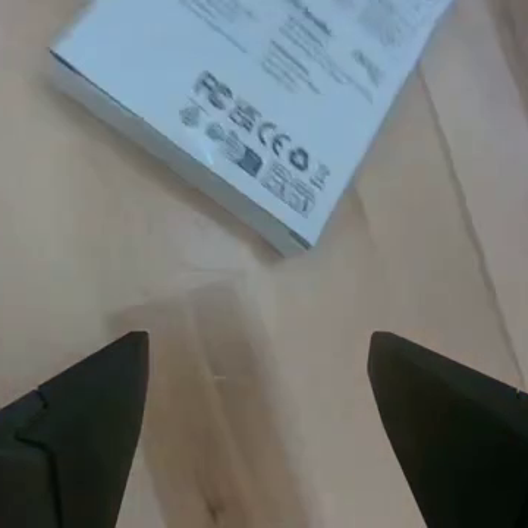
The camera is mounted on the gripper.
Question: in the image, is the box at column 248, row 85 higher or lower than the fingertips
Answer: higher

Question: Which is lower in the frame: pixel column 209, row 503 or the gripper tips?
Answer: pixel column 209, row 503

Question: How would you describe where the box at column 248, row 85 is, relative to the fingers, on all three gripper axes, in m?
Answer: 0.002 m to the left, 0.057 m up, 0.045 m forward

